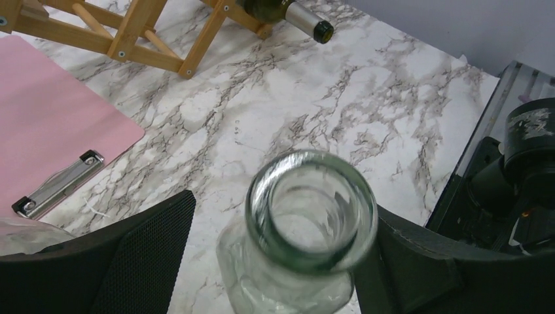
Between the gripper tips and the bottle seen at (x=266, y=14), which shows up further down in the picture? the gripper tips
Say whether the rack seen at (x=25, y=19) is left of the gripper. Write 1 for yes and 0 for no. 1
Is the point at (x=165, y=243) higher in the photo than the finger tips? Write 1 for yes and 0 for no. 0
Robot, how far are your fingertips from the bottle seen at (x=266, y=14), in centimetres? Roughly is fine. 36
